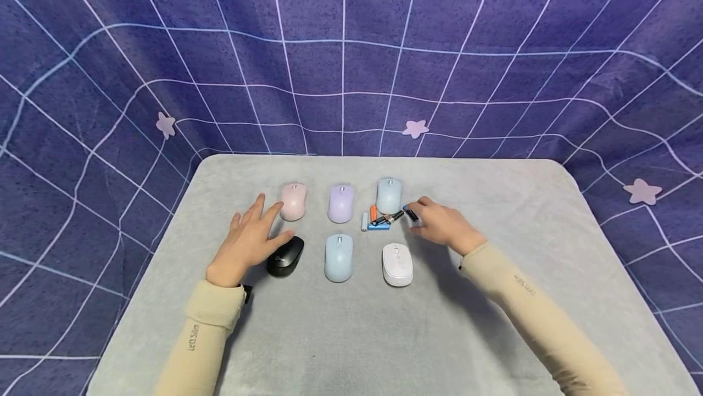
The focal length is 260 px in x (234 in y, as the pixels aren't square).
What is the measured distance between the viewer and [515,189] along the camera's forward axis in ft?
2.21

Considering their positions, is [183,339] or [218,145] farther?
[218,145]

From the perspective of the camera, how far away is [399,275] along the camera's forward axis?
1.685 ft

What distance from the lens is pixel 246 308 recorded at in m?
0.49

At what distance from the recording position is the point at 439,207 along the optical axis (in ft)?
1.63

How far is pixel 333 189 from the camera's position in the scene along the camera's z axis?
0.63m

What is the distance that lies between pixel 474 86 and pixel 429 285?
0.45 m

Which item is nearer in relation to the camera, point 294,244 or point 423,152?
point 294,244

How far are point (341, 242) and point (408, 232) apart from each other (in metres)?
0.16

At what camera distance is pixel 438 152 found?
71.6 cm

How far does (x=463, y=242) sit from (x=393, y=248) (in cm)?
16.0

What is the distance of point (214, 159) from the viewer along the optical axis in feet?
2.37

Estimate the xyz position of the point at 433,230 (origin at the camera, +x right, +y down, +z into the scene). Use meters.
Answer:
(0.133, 0.064, 0.464)

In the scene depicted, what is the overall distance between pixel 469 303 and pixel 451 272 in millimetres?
71

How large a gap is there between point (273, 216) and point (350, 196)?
0.21 meters

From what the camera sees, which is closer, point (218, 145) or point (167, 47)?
point (167, 47)

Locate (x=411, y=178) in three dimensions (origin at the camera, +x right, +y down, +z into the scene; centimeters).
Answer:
(13.9, -5.5, 68.6)

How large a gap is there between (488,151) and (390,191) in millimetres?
310

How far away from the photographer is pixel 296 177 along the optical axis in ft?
2.26

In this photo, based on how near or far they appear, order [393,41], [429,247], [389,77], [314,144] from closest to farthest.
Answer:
[393,41]
[389,77]
[429,247]
[314,144]

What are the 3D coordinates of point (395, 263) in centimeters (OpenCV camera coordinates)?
(7.5, 14.6, 52.4)

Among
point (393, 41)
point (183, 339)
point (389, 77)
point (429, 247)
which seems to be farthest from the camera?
point (429, 247)

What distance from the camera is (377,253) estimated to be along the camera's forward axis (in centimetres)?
55.8
